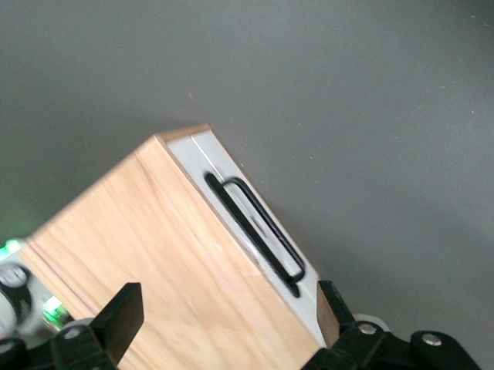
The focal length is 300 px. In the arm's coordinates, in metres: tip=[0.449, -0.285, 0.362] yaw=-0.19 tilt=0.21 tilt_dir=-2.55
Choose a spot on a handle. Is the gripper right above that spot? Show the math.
Handle: pixel (217, 186)
Spot straight below the gripper: (275, 174)
Offset right in the picture ≈ -0.062 m
Offset up in the picture ≈ 0.015 m (measured in the arm's xy plane; from this camera angle, the point appears below the landing spot)
Picture right, in the arm's axes = (cos(yaw), sin(yaw)) = (cos(-0.19), sin(-0.19)) = (0.982, -0.189)
Picture up, in the arm's axes = (-sin(yaw), cos(yaw)) = (0.189, 0.982)
Move = offset right × picture right + offset up × picture up = -0.062 × (0.982, -0.189) + 0.015 × (0.189, 0.982) = (-0.058, 0.026) m
Target = tip + move = (0.449, -0.285) + (-0.058, 0.026) = (0.391, -0.259) m
Distance to move = √((-0.058)² + 0.026²) = 0.064 m
Lined up (within 0.02 m)? 0.064 ≥ 0.02, so no
